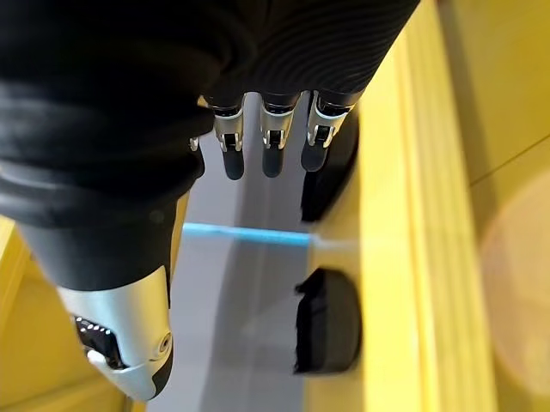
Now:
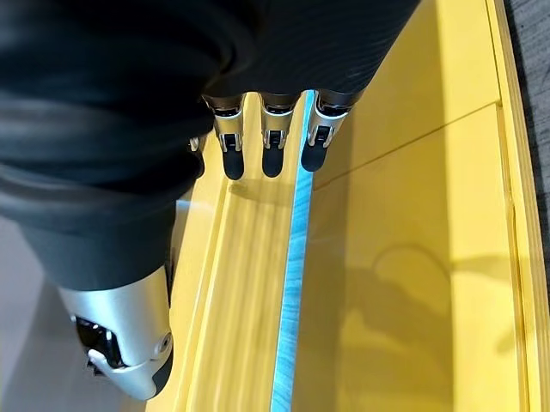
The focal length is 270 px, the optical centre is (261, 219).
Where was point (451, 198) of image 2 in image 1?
out of view
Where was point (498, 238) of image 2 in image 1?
out of view
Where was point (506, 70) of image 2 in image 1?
out of view
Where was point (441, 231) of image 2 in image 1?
out of view
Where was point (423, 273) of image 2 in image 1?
out of view
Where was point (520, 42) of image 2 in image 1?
out of view
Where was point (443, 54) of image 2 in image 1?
out of view
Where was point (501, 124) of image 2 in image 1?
out of view
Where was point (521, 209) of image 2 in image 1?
out of view
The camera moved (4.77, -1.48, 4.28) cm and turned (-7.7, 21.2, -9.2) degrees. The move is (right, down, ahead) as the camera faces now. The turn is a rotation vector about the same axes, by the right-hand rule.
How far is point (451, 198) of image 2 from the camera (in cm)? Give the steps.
Match in image 1: out of view, so can't triangulate
Estimated depth ≈ 29.4 cm
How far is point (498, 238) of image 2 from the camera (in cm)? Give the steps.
Match in image 1: out of view, so can't triangulate
Estimated depth ≈ 24.8 cm
